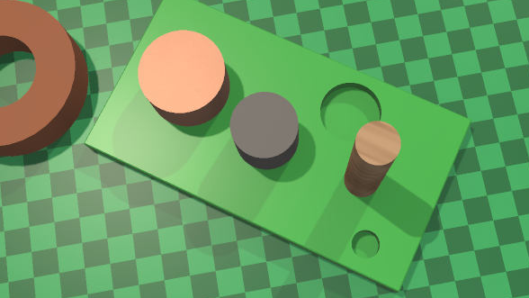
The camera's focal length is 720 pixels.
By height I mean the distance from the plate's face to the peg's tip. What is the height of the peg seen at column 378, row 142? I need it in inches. 2.6
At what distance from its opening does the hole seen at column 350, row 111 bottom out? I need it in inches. 0.3
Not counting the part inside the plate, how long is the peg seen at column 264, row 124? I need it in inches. 0.9
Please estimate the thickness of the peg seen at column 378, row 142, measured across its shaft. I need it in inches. 0.6
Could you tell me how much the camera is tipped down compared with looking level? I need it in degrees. 77
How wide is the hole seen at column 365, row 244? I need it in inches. 0.5
